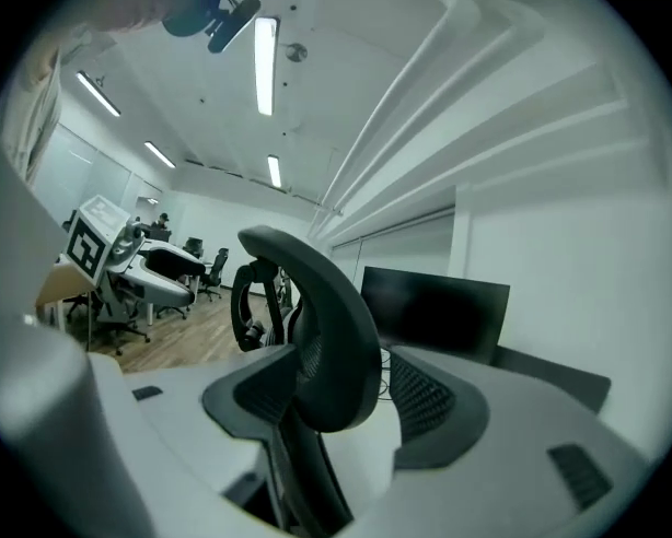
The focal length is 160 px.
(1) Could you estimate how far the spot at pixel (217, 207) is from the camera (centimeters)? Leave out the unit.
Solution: 403.4
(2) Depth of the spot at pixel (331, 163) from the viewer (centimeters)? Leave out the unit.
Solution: 287.7
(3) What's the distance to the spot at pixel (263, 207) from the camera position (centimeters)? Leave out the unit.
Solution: 441.9
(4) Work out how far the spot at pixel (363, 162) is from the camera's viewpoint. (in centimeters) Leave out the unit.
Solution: 220.3
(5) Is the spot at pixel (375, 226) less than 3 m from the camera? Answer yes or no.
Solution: Yes
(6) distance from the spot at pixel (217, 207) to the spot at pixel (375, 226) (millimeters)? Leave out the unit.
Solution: 4627
